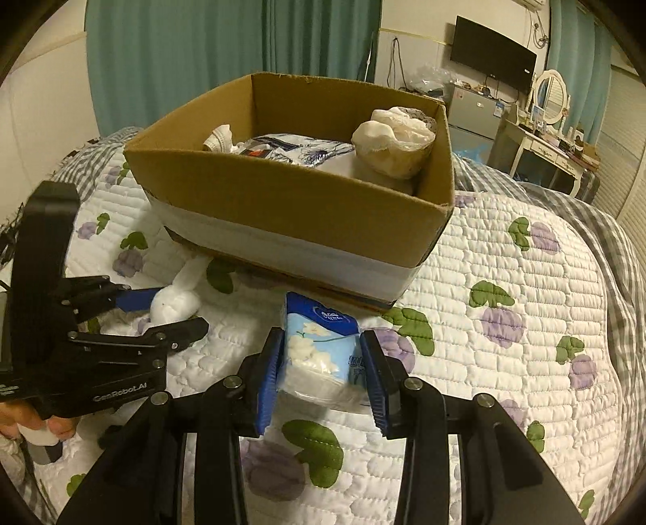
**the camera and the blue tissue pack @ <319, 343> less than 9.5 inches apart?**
Yep.

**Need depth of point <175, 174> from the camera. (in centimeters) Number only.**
12.0

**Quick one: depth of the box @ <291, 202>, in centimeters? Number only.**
11.3

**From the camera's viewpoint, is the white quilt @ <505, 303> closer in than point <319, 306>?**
Nope.

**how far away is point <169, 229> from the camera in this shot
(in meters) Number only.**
0.185

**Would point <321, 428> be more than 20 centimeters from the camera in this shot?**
Nope.

